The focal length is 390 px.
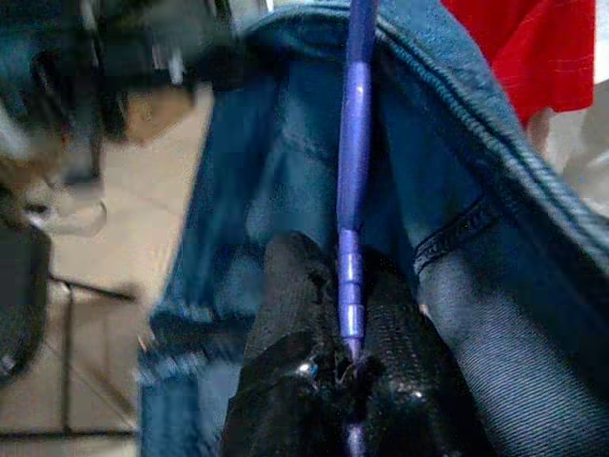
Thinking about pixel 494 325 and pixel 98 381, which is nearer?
pixel 494 325

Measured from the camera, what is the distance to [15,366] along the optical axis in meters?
0.654

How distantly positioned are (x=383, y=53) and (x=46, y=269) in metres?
0.929

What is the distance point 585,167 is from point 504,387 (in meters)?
0.764

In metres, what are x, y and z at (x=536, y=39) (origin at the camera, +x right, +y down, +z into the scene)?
(0.321, -0.254, 0.520)

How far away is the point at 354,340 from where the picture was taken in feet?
0.206

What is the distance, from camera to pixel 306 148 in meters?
0.156

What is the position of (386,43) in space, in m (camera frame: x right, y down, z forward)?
(0.018, -0.038, 0.080)

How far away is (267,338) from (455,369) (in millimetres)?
29

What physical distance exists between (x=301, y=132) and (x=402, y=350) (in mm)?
115

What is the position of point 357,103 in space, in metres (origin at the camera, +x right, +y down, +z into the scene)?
(0.012, -0.027, 0.086)

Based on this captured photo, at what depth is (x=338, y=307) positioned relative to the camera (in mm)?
67

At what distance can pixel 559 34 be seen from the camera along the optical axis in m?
0.498

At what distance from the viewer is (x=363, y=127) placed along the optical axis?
0.085m

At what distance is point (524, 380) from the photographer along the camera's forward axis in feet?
0.219

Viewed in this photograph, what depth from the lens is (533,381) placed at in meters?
0.066

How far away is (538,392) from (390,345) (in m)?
0.029

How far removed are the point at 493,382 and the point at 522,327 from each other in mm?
11

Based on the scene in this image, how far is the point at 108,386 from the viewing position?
0.911 meters

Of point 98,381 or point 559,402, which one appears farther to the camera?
point 98,381

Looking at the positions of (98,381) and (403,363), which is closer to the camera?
(403,363)
